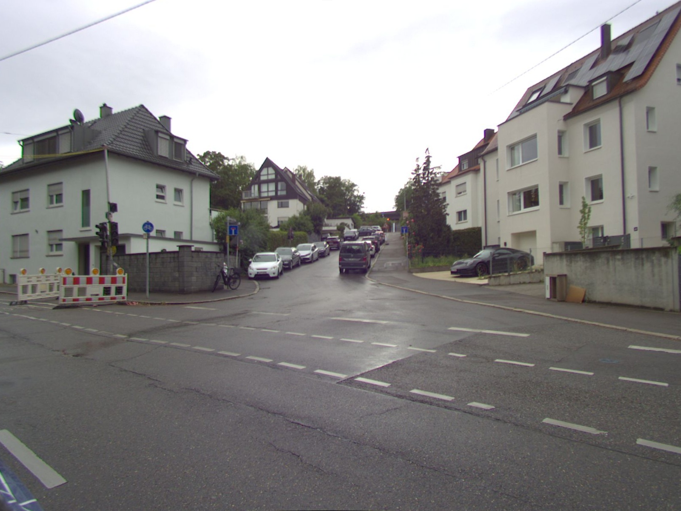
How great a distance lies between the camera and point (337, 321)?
32.8 feet

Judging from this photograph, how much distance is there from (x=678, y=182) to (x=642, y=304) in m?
15.8

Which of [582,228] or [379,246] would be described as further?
[379,246]

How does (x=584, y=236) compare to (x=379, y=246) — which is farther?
(x=379, y=246)

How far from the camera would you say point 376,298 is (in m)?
15.4

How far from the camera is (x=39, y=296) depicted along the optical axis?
19927 mm

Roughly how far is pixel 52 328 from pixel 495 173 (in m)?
29.9

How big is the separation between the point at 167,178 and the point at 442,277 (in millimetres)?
18562

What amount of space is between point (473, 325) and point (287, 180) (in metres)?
68.1

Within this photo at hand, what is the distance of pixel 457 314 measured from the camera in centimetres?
1060

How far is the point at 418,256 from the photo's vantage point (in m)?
30.2

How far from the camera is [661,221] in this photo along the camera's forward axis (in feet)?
72.1

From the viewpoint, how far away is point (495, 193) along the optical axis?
32.1 metres

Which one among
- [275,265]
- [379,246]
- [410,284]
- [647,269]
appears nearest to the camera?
[647,269]

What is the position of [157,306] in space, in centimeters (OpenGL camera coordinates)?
(-640, -173, -1465)

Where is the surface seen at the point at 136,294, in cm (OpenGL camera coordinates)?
(-901, -167, -1857)

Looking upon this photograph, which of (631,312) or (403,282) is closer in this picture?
(631,312)

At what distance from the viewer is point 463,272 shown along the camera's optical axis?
21207 mm

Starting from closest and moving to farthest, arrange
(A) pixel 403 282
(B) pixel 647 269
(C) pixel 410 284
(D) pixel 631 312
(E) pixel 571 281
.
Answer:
(D) pixel 631 312, (B) pixel 647 269, (E) pixel 571 281, (C) pixel 410 284, (A) pixel 403 282

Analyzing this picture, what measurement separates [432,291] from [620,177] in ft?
43.1

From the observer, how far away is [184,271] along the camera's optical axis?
1710 centimetres

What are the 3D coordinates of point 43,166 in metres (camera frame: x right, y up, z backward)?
(-18.68, 5.43, -26.19)

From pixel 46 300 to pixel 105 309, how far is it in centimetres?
561
